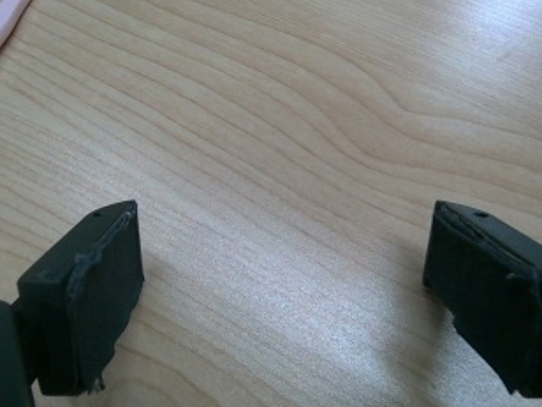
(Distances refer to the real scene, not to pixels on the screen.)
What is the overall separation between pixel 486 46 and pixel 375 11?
4.6cm

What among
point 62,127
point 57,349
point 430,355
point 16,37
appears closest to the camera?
point 57,349

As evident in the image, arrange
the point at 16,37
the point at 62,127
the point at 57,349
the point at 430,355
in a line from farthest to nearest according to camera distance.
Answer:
the point at 16,37 > the point at 62,127 > the point at 430,355 > the point at 57,349

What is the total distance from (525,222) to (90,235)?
0.391 ft

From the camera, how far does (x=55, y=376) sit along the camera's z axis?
0.200 feet

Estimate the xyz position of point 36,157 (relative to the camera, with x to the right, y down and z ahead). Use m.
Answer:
(-0.077, -0.015, 0.120)

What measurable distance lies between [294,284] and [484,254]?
4.8 cm

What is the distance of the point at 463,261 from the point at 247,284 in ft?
0.174

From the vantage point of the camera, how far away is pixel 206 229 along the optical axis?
0.365ft

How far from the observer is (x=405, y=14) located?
0.162 metres

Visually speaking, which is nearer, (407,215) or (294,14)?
(407,215)

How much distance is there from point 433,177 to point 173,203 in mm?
82

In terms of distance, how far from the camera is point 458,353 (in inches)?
3.88

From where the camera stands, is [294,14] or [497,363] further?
[294,14]

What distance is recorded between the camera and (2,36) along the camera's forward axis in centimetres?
14.3

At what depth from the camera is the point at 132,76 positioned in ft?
0.456

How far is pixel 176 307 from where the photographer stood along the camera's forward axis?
0.329 feet

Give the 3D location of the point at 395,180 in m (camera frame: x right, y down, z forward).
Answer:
(0.039, -0.007, 0.122)

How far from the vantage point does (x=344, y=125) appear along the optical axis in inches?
5.19

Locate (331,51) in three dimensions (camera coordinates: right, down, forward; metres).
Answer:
(0.023, -0.059, 0.150)

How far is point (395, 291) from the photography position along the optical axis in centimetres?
10.5

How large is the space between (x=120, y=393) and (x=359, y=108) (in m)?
0.114

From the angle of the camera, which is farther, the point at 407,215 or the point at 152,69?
the point at 152,69
